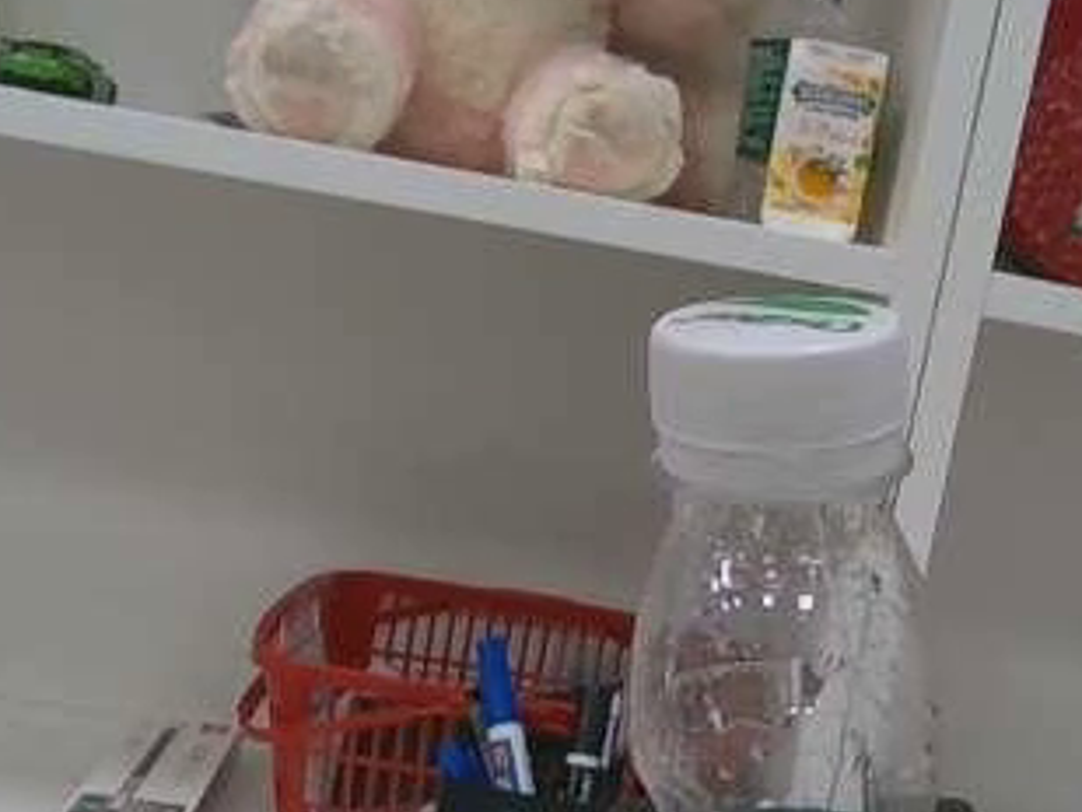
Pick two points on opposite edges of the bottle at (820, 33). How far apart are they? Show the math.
Physical span ~ 6.0 cm
Edge pixels: (758, 26), (883, 41)
Apparent span = sqrt((883 - 758)**2 + (41 - 26)**2) = 126 px
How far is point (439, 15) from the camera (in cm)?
61.4
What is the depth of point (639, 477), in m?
0.80
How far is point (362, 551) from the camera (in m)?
0.80
